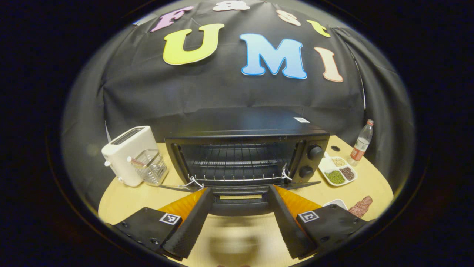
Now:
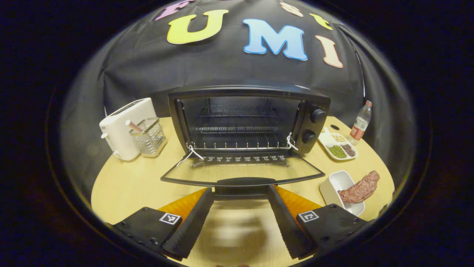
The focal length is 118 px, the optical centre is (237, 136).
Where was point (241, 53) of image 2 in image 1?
[239, 75]
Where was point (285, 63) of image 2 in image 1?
[284, 84]
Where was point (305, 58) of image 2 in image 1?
[304, 76]
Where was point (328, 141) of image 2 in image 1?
[327, 167]
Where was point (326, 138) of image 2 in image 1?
[326, 164]
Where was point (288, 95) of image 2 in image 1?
[285, 139]
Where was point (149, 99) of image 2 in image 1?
[148, 128]
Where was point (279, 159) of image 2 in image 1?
hidden
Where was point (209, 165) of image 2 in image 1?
hidden
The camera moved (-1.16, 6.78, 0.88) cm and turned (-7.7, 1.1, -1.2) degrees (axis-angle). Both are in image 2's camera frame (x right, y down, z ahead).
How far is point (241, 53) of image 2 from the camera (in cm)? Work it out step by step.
Match in image 1: (239, 75)
Lens distortion: too large to triangulate
Depth ≈ 43.2 cm
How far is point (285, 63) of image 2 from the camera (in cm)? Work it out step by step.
Match in image 1: (284, 84)
Lens distortion: too large to triangulate
Depth ≈ 46.4 cm
